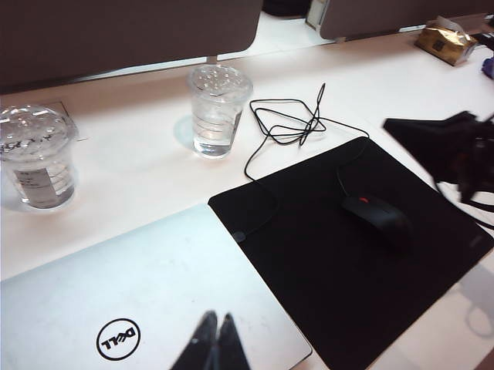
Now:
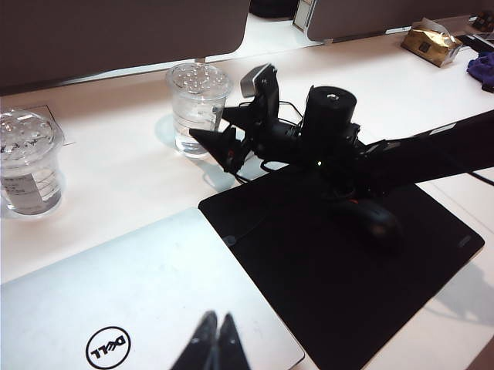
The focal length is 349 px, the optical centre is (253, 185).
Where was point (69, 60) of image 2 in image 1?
[84, 57]
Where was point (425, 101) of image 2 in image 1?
[438, 100]
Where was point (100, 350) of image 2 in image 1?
[111, 341]
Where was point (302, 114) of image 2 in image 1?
[313, 112]
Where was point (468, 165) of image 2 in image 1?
moved
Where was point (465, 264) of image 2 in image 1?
[475, 264]
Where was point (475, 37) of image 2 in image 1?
[491, 35]
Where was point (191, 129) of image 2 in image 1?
moved
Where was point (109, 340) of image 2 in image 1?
[120, 331]
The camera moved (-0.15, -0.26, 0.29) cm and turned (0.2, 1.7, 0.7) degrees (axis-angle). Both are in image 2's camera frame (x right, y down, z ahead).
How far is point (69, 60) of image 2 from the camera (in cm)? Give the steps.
Match in image 1: (84, 57)
Lens distortion: small
Without the rotation = (84, 57) rotated by (-0.2, -1.7, -0.7) degrees = (70, 59)
Disparity in x = 70 - 69 = 1 px, too small to triangulate
Depth: about 59.4 cm
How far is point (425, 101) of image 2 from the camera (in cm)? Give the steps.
Match in image 1: (438, 100)
Lens distortion: small
Without the rotation = (438, 100) rotated by (-0.2, -1.7, -0.7) degrees = (424, 100)
Disparity in x = 424 - 425 = -1 px, too small to triangulate
Depth: about 85.5 cm
